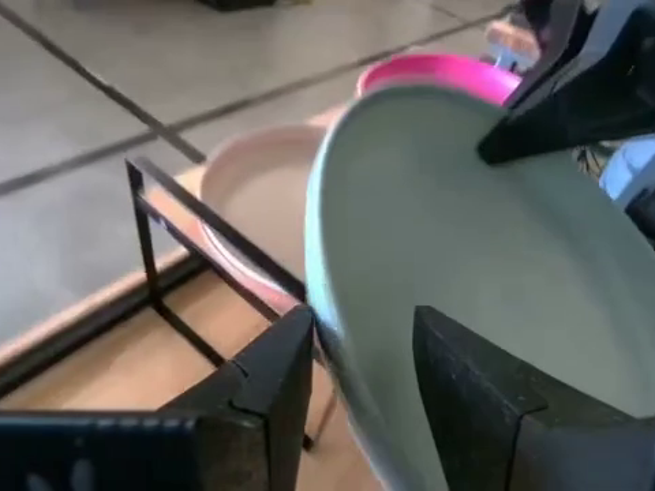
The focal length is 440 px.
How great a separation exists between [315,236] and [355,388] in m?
0.038

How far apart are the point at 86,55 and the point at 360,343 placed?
3.007 meters

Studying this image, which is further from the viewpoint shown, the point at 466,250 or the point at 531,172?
the point at 531,172

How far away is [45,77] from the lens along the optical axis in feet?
7.466

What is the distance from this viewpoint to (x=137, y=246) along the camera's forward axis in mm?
1583

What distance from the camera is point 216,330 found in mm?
425

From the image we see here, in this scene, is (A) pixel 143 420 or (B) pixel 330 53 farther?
(B) pixel 330 53

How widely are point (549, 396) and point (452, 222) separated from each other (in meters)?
0.118

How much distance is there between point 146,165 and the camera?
298 millimetres

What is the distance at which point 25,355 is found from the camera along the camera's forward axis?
13.97 inches

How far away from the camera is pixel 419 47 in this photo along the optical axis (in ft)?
12.405

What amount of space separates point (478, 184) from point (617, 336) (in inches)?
3.48

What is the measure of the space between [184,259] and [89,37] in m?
2.884

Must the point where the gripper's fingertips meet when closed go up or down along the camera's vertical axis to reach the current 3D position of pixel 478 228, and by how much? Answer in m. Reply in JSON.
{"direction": "up", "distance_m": 0.027}

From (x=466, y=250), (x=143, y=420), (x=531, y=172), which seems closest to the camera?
(x=143, y=420)

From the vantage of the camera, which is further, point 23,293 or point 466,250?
point 23,293

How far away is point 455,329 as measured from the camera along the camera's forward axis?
0.090 meters

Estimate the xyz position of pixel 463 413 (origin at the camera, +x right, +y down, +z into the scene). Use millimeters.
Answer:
(24, 29, 76)

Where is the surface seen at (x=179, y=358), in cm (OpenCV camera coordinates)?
(-13.3, 10.2, 39.7)

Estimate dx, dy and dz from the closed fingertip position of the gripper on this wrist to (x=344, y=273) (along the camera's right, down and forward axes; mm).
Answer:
(-6, -12, 10)

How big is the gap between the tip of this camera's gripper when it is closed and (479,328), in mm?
63

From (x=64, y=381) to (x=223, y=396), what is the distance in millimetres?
371

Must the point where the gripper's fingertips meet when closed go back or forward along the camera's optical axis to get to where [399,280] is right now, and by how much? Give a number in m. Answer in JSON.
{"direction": "forward", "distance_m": 0.029}

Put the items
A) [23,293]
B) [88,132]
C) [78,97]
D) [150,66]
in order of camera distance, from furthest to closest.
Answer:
1. [150,66]
2. [78,97]
3. [88,132]
4. [23,293]

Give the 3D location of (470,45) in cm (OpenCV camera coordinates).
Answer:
(129.1, -180.9, 398.5)

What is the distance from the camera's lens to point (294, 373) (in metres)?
0.076

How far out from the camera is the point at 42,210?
1620mm
